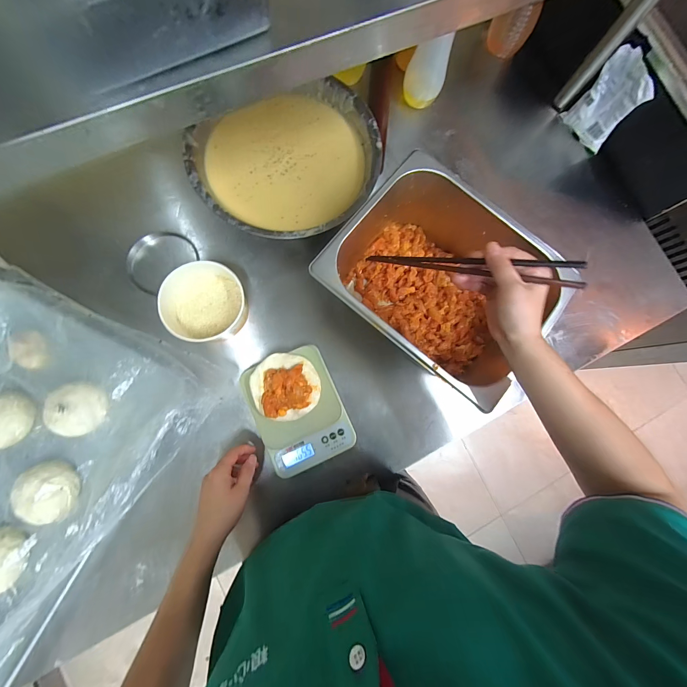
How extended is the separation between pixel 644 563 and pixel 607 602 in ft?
0.139

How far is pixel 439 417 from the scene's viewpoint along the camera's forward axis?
1.841 feet

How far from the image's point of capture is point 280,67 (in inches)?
20.44

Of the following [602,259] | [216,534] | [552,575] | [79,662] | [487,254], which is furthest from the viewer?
[79,662]

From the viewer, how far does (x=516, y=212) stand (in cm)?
66.6

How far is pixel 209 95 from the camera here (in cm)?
50.0

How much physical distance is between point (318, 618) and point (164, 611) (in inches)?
9.43

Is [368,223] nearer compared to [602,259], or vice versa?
[368,223]

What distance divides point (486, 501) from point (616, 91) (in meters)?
1.394

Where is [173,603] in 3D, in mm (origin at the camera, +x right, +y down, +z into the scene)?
(-187, 286, 326)

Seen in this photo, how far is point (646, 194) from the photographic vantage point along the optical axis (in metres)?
0.636

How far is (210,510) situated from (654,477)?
49.9 cm

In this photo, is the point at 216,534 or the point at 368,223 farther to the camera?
the point at 368,223

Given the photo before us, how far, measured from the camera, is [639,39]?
527mm

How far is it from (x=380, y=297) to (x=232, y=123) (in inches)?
15.92

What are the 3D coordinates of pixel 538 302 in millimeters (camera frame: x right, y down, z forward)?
(216, -45, 328)

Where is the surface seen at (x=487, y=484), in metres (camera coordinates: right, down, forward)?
(0.668, 0.655, 1.375)

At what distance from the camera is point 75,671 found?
1.120 m

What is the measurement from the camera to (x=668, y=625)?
0.172 metres

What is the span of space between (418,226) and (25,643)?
0.887 m

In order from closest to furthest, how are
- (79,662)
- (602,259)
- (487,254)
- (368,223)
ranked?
(487,254) < (368,223) < (602,259) < (79,662)

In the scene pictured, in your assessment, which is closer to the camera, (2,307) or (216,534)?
(216,534)

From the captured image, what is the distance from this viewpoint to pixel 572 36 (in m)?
0.596
